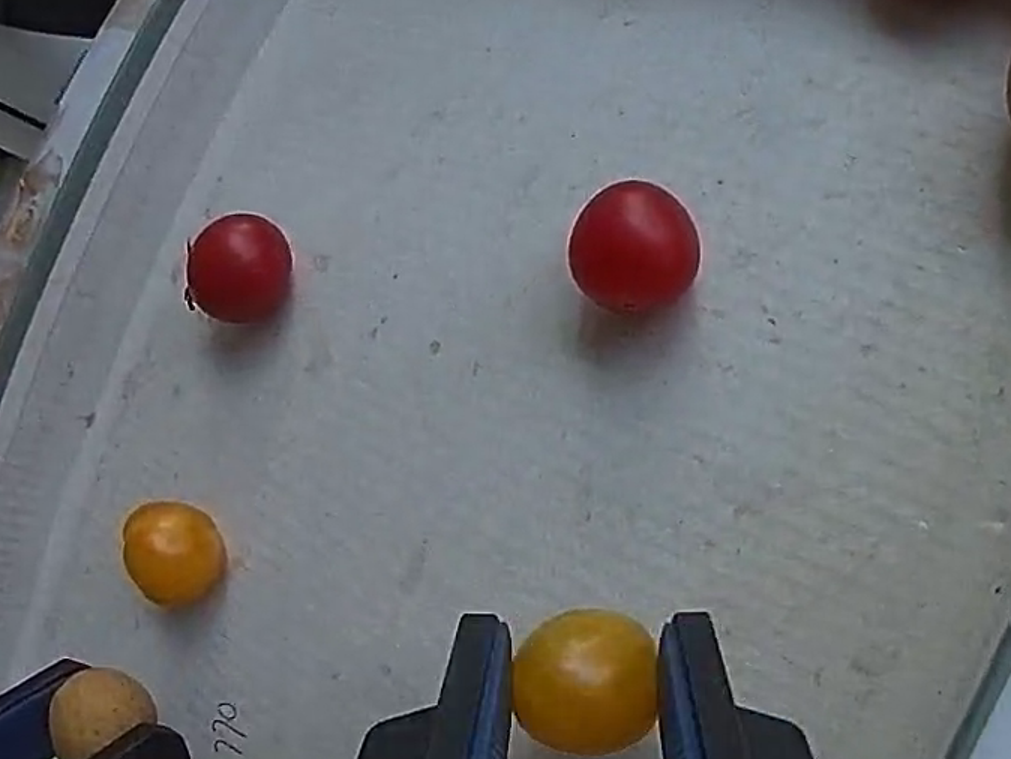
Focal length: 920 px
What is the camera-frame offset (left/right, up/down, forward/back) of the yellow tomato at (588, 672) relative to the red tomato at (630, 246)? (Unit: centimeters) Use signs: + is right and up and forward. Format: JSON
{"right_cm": -0.7, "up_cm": -6.1, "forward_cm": -2.0}
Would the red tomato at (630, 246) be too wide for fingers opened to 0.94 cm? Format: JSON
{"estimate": true}
